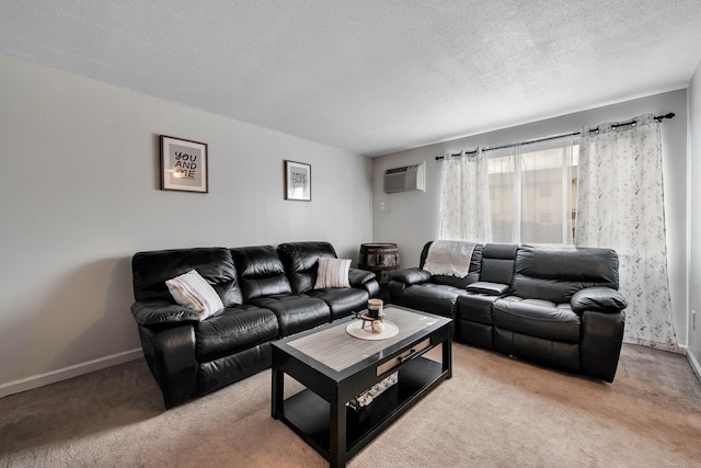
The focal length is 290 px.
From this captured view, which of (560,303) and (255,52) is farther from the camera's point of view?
(560,303)

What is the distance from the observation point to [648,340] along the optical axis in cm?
264

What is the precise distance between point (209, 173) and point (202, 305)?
1.43 metres

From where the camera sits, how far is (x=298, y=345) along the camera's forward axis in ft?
5.64

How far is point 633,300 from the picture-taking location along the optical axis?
270 centimetres

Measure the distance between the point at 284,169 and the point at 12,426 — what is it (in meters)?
2.99

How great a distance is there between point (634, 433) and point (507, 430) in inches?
26.9

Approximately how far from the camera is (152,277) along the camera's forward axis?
2340 mm

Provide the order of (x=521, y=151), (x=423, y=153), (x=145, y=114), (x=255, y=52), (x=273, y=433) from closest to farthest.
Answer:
(x=273, y=433), (x=255, y=52), (x=145, y=114), (x=521, y=151), (x=423, y=153)

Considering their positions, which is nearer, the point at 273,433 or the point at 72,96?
the point at 273,433

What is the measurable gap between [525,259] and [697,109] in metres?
1.71

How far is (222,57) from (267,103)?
77cm

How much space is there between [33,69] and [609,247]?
16.7 ft

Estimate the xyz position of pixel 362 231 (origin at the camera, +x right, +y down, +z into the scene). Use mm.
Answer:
(190, -36, 4730)

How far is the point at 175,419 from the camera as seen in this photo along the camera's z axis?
1743mm

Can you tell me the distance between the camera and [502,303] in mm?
2580

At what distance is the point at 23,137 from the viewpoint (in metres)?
2.06

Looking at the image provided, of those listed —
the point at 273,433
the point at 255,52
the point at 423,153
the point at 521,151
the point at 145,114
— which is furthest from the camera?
the point at 423,153

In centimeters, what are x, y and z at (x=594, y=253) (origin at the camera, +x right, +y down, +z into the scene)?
(229, 19, 269)

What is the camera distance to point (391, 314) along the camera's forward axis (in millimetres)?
2314

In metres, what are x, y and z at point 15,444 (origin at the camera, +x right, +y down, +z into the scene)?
(-1.80, 1.13, 1.54)

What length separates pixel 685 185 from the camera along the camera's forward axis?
2.50 m

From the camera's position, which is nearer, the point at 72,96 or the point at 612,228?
the point at 72,96
